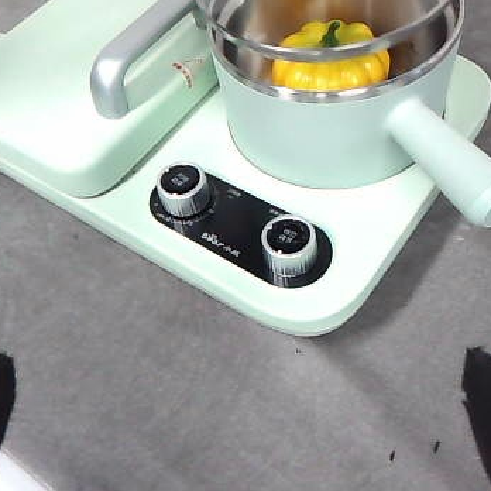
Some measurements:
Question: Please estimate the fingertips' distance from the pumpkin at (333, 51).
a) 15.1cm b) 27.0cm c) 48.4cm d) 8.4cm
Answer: b

